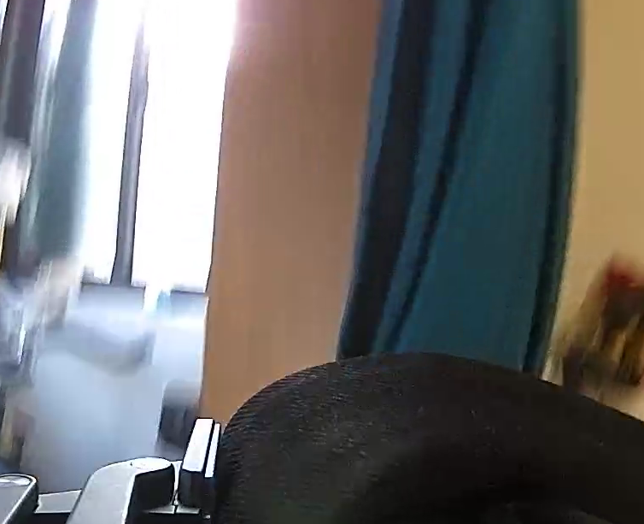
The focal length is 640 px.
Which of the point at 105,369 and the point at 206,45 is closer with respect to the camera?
the point at 105,369

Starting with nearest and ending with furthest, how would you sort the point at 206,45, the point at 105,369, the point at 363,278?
the point at 363,278 < the point at 105,369 < the point at 206,45

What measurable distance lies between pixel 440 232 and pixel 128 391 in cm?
98.2

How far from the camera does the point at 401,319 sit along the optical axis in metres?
0.68

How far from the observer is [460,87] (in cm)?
66.5

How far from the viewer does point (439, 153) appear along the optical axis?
2.181 feet

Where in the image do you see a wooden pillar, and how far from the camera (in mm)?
(305, 65), 704 mm

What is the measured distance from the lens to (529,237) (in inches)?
28.30

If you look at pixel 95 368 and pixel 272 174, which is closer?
pixel 272 174

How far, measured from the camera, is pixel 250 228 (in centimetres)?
76.3

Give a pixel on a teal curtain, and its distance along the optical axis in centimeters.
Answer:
(467, 65), 67.0 centimeters

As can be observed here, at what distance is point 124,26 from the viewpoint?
1840 mm

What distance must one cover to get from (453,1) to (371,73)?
0.12m

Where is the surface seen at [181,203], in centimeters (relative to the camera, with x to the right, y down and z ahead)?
(-39.4, -16.8, 177.1)

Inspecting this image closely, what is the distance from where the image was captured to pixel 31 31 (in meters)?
1.88

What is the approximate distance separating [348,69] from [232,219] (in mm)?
232

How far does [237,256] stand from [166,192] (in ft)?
3.58

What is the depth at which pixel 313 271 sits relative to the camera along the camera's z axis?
72.1 centimetres

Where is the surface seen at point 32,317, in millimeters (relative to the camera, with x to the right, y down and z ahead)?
(-763, 143, 1569)
